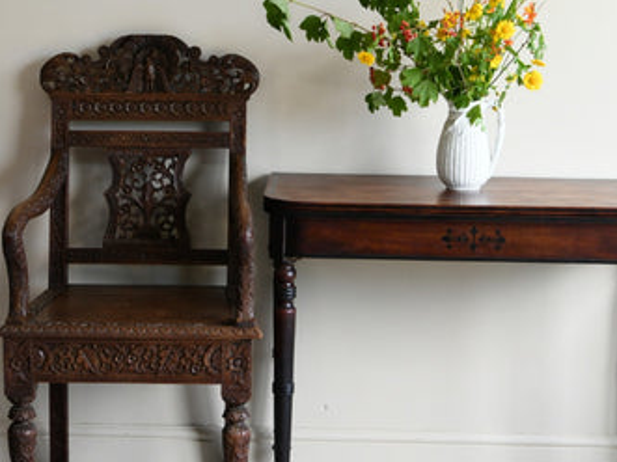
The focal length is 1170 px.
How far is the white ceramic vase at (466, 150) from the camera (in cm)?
285.7
